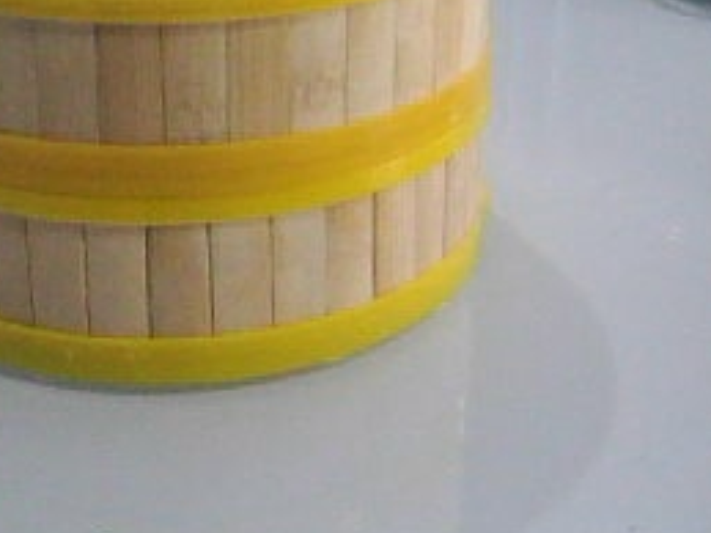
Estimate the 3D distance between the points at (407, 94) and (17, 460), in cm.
15.3
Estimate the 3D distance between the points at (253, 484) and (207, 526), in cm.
2.1
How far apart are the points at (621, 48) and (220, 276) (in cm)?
34.4
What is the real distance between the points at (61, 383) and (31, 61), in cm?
10.1
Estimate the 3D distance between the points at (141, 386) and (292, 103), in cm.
9.7
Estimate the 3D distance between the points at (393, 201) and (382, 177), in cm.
1.1
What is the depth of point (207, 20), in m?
0.362
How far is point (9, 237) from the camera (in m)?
0.392
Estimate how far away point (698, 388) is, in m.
0.406
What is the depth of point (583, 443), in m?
0.383
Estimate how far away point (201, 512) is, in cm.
35.7
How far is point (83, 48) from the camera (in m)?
0.365
